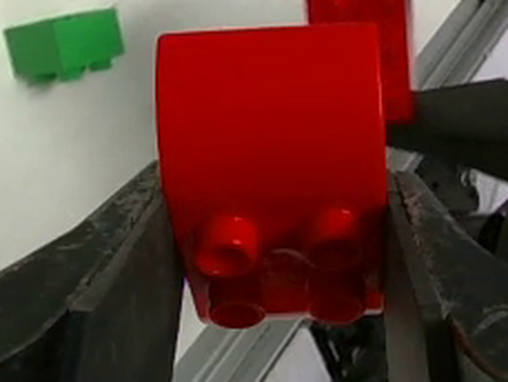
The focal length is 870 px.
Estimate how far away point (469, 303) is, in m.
0.087
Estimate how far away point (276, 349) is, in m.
0.459
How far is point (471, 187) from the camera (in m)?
0.619
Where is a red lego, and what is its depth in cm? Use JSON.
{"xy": [271, 129], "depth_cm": 12.7}
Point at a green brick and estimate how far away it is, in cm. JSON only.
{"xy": [58, 47], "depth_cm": 32.6}
